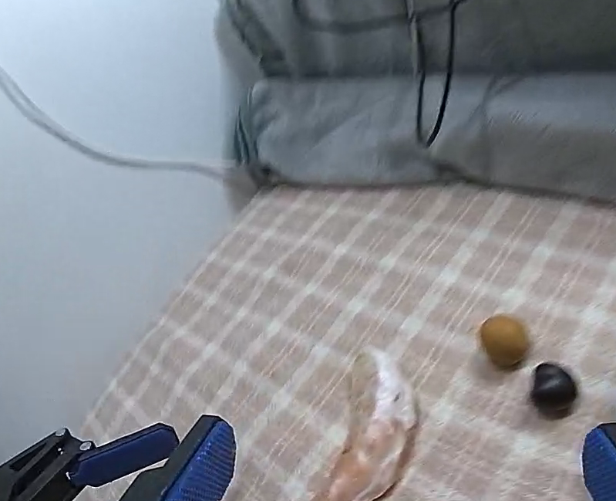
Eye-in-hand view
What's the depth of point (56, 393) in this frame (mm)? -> 406 mm
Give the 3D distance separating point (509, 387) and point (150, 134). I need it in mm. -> 392 mm
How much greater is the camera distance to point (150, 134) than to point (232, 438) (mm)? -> 333 mm
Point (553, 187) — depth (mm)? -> 282 mm
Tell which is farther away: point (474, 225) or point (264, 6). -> point (264, 6)
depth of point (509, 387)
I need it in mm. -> 215 mm
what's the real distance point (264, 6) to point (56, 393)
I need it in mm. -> 414 mm
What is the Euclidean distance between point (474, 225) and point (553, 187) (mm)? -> 60 mm
